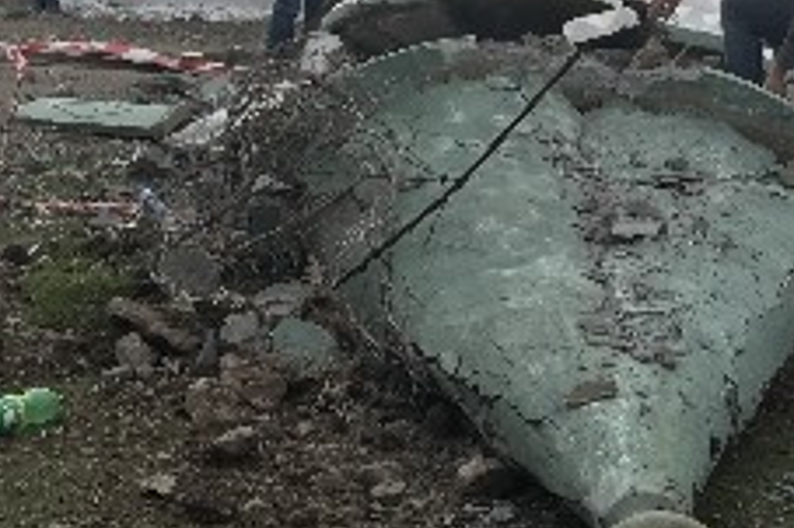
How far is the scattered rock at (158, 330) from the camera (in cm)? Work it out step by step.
Endpoints: (111, 300), (210, 358)
Physical size ≈ 33.9 cm
Size in pixels = √((210 - 111)² + (358 - 300)²) = 115 px
Focal length ≈ 1890 px
Distance = focal length × physical size / size in pixels = 1890 × 33.9 / 115 = 557.1 cm
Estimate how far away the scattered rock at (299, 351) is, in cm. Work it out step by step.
Endpoints: (265, 346), (341, 346)
Physical size ≈ 21.8 cm
Size in pixels = 341 - 265 = 76 px
Distance = focal length × physical size / size in pixels = 1890 × 21.8 / 76 = 542.1 cm
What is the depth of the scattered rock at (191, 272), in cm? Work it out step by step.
Endpoints: (151, 268), (222, 268)
Physical size ≈ 22.3 cm
Size in pixels = 222 - 151 = 71 px
Distance = focal length × physical size / size in pixels = 1890 × 22.3 / 71 = 593.6 cm
